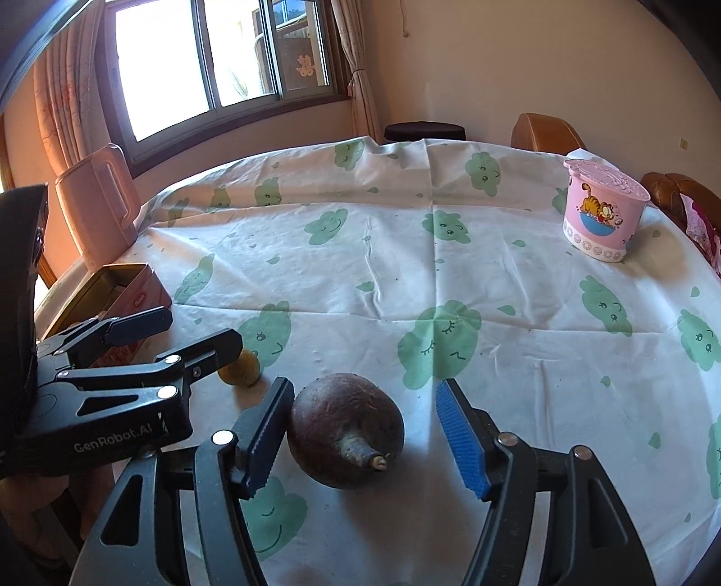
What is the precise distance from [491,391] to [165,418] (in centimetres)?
14.8

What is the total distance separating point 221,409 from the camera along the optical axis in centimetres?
14.2

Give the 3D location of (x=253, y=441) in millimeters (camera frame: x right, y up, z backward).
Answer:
(-33, -39, -71)

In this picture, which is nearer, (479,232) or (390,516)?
(390,516)

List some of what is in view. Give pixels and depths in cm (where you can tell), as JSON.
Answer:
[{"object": "tin", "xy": [134, 288], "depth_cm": 18.0}, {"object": "larger dark brown fruit", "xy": [347, 432], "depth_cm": 8.6}, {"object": "small fruit", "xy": [240, 368], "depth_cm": 14.3}, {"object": "pink jug", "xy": [97, 203]}, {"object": "pink cartoon cup", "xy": [604, 216]}]

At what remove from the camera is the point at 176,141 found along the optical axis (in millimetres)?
880

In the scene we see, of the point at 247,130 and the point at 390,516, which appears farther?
the point at 247,130

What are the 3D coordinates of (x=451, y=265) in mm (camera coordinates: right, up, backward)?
(68, 35, -207)

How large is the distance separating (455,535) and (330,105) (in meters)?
2.255

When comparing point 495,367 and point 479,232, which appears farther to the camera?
point 479,232

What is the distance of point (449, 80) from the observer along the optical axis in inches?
61.13

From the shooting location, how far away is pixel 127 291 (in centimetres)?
17.2

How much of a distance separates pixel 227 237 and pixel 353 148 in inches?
7.87

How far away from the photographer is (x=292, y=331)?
18.0 cm

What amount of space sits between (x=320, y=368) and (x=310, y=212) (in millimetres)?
213

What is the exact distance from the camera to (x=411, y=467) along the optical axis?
0.110m

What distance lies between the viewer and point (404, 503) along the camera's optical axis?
9.9 cm

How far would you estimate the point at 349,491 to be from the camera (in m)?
0.106
